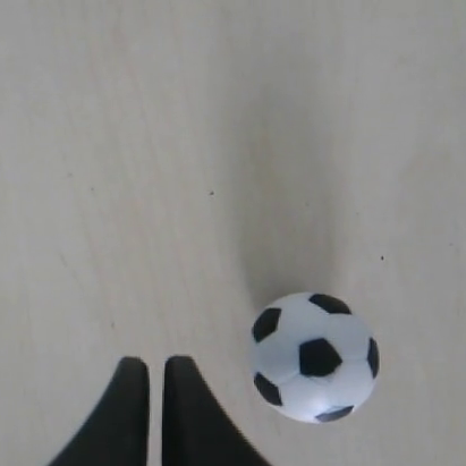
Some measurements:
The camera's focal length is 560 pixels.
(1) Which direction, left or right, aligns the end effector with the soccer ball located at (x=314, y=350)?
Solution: right
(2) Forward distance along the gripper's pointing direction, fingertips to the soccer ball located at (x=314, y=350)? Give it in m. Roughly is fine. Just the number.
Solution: 0.02
